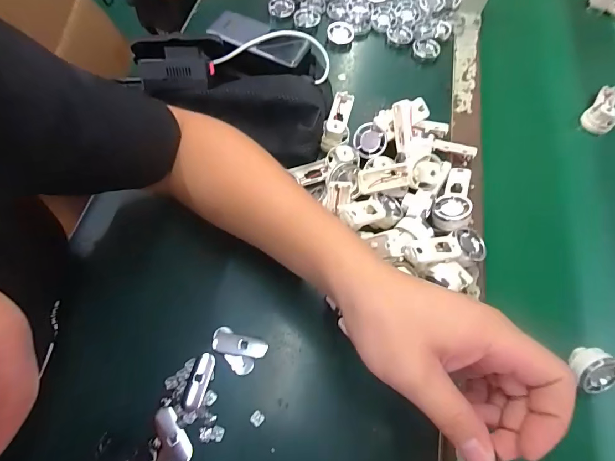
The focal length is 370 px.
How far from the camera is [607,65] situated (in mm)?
617

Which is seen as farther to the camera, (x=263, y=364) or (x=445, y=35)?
(x=445, y=35)

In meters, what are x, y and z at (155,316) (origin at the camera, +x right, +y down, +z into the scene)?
(-0.156, 0.088, 0.371)

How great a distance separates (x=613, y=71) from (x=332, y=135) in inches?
19.91

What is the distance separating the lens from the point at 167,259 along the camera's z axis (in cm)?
40.3

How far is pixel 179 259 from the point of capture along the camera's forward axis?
0.41 metres

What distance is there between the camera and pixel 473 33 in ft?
1.93

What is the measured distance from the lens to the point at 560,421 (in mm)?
198

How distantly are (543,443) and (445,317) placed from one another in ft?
0.26

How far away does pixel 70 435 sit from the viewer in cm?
30.2

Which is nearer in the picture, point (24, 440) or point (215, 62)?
point (24, 440)

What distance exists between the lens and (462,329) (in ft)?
0.70

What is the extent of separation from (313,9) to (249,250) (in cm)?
39.9

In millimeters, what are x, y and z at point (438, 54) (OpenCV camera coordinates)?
(189, -253, 543)

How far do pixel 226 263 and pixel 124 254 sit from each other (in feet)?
0.36

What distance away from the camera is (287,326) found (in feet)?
1.20

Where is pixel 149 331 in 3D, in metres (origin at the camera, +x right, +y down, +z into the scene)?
(-0.157, 0.101, 0.361)

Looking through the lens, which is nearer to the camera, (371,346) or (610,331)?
(371,346)

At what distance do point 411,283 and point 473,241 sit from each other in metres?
0.18

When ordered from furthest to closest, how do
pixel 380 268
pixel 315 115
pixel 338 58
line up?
pixel 338 58, pixel 315 115, pixel 380 268

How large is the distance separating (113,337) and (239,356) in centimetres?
12.8

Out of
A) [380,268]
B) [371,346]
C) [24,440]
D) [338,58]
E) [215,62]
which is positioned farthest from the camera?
[338,58]

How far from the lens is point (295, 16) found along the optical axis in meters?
0.56
